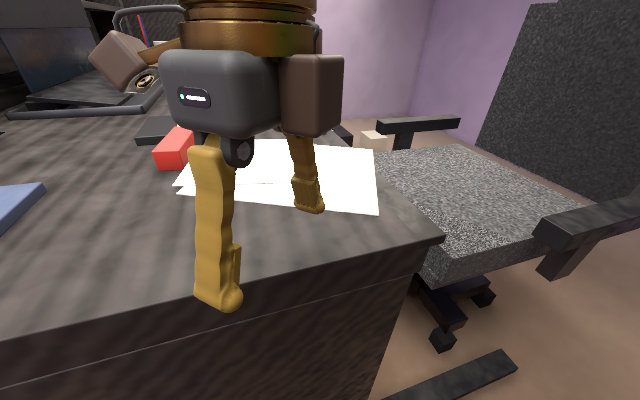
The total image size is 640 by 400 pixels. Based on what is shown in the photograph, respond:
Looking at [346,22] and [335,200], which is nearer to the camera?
[335,200]

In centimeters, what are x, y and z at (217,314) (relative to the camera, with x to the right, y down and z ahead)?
(-10.1, 11.2, 24.8)

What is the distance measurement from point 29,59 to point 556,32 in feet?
4.956

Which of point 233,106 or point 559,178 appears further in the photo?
point 559,178

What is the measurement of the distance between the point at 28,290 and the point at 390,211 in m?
0.374

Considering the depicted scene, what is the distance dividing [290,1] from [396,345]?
3.610 feet

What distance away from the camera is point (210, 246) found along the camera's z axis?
0.437 ft

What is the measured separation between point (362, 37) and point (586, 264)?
2816mm

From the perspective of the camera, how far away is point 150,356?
0.819ft

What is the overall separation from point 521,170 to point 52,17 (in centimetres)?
298.3

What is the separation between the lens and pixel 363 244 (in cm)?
28.4

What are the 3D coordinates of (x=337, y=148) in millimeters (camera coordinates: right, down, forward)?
(35, -103, 503)

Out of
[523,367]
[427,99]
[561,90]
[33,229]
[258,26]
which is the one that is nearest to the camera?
[258,26]

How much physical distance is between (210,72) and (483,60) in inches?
123.97

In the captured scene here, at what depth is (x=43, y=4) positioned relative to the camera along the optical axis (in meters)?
0.675

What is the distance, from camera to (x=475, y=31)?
2485mm

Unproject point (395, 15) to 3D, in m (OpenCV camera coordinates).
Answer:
(0.850, -2.078, 2.842)

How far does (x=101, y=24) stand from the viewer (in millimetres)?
1527

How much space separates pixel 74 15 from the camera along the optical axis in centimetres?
81.6

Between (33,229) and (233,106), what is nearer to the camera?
(233,106)

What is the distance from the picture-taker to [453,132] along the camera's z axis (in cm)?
291.6

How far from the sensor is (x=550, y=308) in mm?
1107

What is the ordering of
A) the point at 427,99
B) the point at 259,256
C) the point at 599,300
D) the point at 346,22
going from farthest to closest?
1. the point at 427,99
2. the point at 346,22
3. the point at 599,300
4. the point at 259,256
